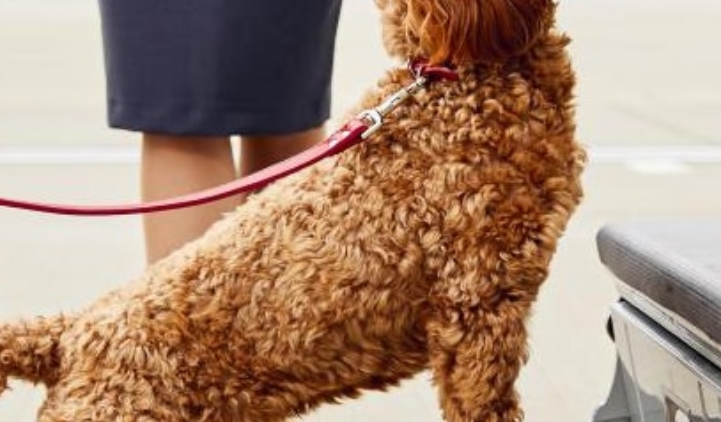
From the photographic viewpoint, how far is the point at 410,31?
2.05 metres

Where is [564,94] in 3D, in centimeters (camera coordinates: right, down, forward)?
(24, -14, 208)

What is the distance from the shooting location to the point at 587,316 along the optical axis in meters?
4.51

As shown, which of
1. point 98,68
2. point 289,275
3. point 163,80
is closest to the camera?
point 289,275

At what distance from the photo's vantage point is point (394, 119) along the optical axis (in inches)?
80.9

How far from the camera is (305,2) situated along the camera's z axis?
2.84 m

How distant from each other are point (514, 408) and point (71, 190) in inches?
191

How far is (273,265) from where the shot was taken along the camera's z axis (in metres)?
2.00

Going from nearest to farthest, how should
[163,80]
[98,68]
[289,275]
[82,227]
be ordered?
[289,275] → [163,80] → [82,227] → [98,68]

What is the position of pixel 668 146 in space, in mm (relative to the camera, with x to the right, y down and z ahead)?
(1389, -291, 7868)

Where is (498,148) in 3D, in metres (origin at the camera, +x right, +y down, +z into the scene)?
(0.16, -0.07, 2.02)

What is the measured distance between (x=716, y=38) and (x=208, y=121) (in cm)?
1227

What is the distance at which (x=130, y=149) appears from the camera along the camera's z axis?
811 cm

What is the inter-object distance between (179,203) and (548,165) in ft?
1.44

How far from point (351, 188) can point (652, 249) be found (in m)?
0.41

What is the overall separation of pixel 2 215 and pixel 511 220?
437 cm

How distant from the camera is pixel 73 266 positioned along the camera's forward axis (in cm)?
518

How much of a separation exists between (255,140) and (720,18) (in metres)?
14.6

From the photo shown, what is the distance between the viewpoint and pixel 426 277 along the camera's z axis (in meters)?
2.01

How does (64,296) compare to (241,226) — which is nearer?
(241,226)

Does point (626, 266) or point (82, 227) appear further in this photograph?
point (82, 227)

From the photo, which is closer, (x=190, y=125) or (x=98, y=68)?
(x=190, y=125)

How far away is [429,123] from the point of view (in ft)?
6.69
